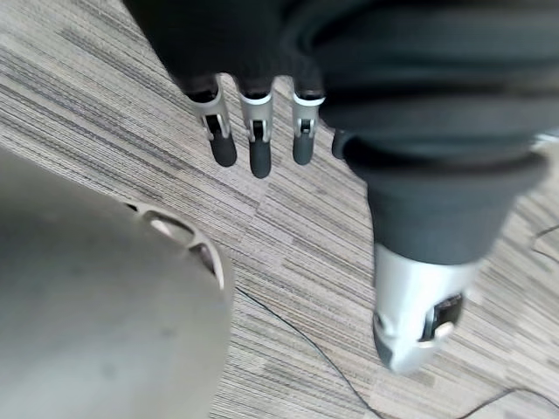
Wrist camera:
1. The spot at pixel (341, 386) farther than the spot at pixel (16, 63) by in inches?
approx. 7.0 inches
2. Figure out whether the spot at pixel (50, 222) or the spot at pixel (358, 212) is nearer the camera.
the spot at pixel (50, 222)
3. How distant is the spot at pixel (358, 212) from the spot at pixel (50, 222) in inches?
approx. 28.6 inches
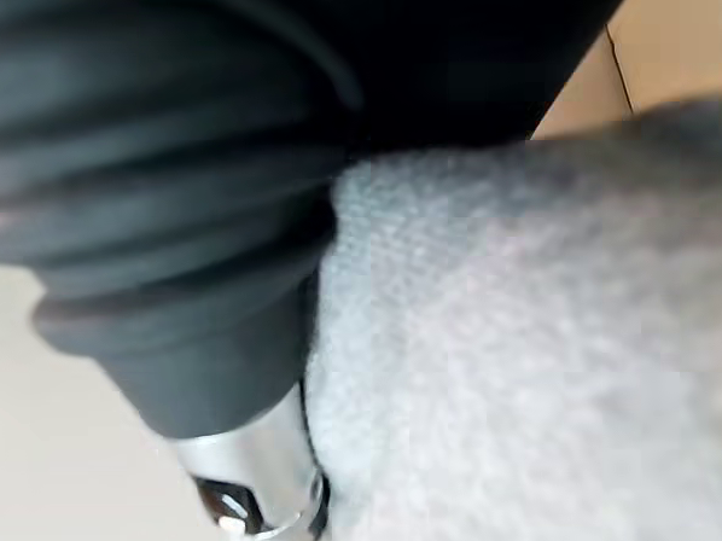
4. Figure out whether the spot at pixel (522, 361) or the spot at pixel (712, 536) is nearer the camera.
the spot at pixel (712, 536)
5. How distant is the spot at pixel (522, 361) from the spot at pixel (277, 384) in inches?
approx. 1.8 inches
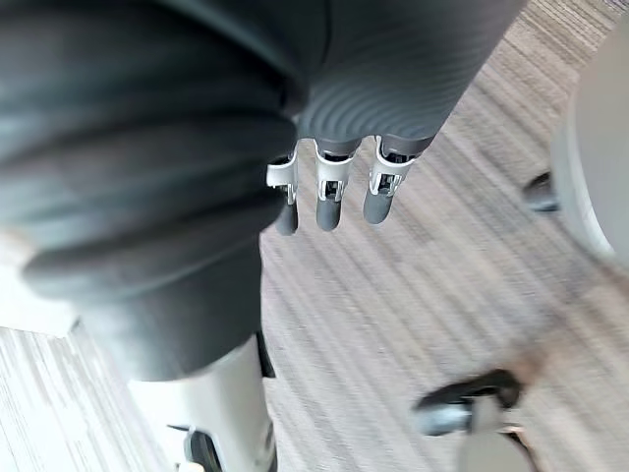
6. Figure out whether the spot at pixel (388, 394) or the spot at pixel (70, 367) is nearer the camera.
the spot at pixel (388, 394)
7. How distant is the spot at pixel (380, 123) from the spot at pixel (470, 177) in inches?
approx. 22.1 inches
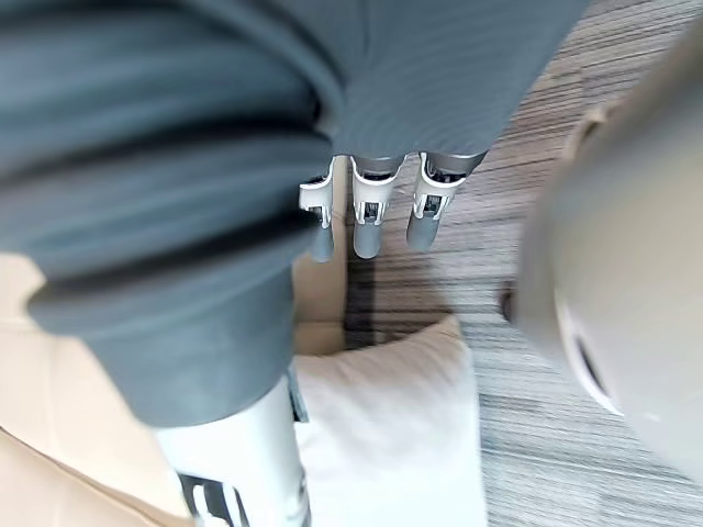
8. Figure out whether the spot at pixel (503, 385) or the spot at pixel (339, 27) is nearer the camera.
the spot at pixel (339, 27)
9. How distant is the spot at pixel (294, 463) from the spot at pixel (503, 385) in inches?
approx. 22.0 inches
